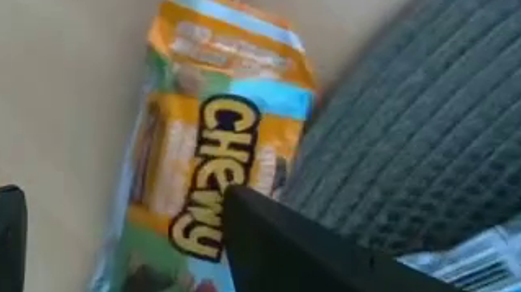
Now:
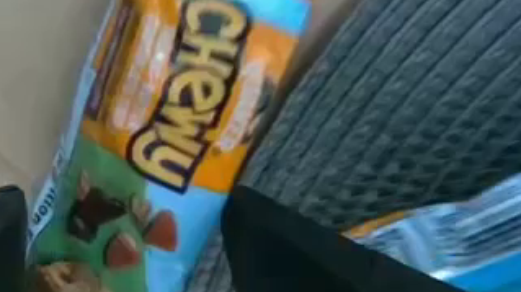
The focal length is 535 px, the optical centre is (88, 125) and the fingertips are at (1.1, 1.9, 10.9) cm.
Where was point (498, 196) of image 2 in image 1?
[472, 249]
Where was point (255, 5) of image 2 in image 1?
[262, 101]
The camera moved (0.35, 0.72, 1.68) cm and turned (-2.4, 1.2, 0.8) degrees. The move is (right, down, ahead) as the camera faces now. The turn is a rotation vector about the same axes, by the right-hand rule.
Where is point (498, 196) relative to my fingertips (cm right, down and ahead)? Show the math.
Same point in image 1: (472, 249)
Lens distortion: small
With the camera's turn undone = (472, 249) rotated by (2.4, -1.2, -0.8) degrees = (454, 219)
Disparity in x = 454 - 498 = -44 px
Pixels from centre = 454 - 88 = 366 px
Depth = (focal length * move right - pixels from centre * move ahead) / disparity = (535 * 0.35 - 366 * 1.68) / (-44) = (187.25 - 614.88) / (-44) = -427.63 / (-44) = 9.7 cm
Right of the camera = (x - centre x) * depth / focal length = (498 - 88) * 9.7 / 535 = 7.4 cm
Down from the camera = (y - centre y) * depth / focal length = (196 - 125) * 9.7 / 535 = 1.3 cm
Offset = (right, down, depth) - fingertips = (7.4, 1.3, 9.7) - (1.1, 1.9, 10.9) = (6.3, -0.6, -1.2) cm
Between the fingers? no
